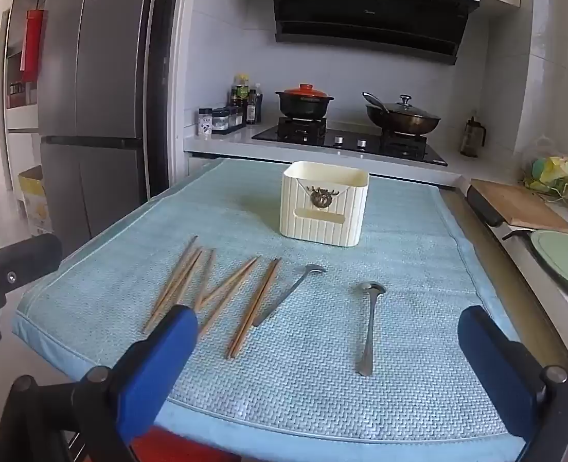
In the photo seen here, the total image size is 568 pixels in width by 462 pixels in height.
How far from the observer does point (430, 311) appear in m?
0.435

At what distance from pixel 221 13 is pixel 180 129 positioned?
58.0 centimetres

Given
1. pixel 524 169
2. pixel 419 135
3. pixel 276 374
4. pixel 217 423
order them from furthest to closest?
1. pixel 419 135
2. pixel 524 169
3. pixel 276 374
4. pixel 217 423

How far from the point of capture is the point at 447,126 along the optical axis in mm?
1391

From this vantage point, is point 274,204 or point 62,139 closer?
point 274,204

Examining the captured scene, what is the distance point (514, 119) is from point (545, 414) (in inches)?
50.81

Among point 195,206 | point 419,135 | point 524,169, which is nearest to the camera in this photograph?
point 195,206

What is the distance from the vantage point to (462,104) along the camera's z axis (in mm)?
1321

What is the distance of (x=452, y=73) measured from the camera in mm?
1273

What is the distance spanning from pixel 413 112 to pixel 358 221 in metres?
0.792

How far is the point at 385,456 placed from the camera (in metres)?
0.247

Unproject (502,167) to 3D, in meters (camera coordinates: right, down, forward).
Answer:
(0.864, -0.246, 1.021)

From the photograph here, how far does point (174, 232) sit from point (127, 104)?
2.605 feet

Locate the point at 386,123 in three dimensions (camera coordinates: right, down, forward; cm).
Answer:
(39.9, -42.5, 115.1)

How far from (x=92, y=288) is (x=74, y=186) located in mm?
1241

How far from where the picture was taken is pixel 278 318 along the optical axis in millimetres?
424

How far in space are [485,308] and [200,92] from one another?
1.240 meters

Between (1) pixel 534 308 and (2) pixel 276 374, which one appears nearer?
(2) pixel 276 374

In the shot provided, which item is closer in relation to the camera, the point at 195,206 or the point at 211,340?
the point at 211,340

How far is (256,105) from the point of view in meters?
1.522

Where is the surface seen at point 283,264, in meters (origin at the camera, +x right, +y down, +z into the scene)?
(-0.002, 0.058, 0.548)

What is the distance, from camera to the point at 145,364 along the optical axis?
8.0 centimetres

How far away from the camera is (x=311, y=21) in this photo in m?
1.226
